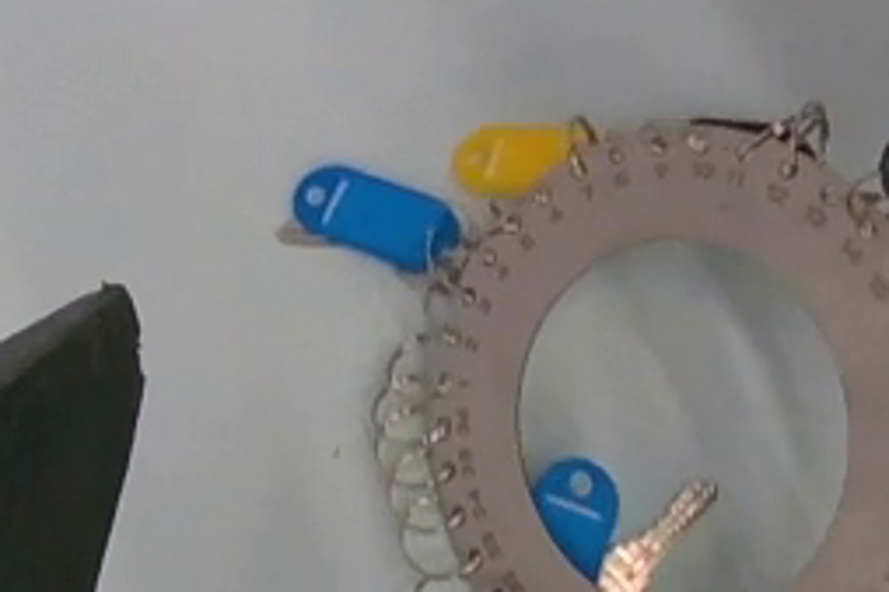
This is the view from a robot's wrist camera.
**Question:** Is the blue key tag at pixel column 579, row 499 closer to the right or left edge of the photo?
**Answer:** right

**Question:** Would turning the camera left swing it away from or toward the blue key tag at pixel column 579, row 499?
**Answer:** away from

